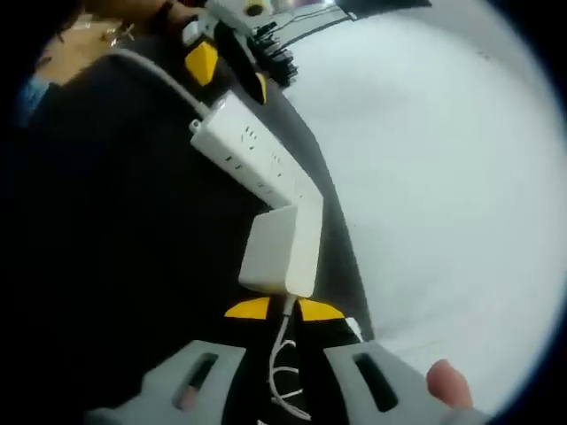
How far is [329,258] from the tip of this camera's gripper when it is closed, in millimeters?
205

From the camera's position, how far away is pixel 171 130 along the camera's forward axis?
0.119 meters

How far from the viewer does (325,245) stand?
1.070 ft

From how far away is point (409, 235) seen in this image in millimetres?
476

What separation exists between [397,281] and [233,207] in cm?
51.8

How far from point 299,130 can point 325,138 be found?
0.960 ft

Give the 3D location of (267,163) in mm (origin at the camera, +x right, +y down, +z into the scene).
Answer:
(-17, -51, 184)

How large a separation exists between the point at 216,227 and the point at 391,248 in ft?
1.745

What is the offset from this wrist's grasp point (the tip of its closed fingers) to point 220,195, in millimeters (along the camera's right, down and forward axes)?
(-65, -71, 21)

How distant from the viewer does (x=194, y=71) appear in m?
0.121

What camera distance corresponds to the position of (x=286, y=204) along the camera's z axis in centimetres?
20.9

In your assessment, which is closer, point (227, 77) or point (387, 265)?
point (227, 77)

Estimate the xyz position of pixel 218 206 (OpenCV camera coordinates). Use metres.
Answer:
(-0.053, -0.006, 0.142)

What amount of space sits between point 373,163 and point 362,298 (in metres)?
0.465

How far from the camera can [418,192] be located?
49.4 cm

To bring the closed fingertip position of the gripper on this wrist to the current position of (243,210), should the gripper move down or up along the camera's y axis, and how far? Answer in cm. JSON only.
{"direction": "up", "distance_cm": 5.9}

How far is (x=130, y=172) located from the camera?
0.269ft

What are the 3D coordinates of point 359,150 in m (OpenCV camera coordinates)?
(0.292, -0.253, 0.668)

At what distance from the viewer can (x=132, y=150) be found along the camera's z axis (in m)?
0.085

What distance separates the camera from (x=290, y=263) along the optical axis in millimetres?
114

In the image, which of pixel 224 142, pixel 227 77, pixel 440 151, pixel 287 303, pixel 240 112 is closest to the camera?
pixel 287 303

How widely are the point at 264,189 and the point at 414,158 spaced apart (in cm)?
61.2

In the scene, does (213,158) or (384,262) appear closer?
(213,158)

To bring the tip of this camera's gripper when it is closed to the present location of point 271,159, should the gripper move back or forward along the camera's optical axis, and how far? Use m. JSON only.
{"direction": "forward", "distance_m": 0.062}

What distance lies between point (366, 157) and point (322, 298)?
22.74 inches

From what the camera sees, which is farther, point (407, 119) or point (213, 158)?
point (407, 119)

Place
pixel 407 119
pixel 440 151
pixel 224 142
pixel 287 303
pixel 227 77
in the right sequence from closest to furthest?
pixel 287 303, pixel 224 142, pixel 227 77, pixel 440 151, pixel 407 119
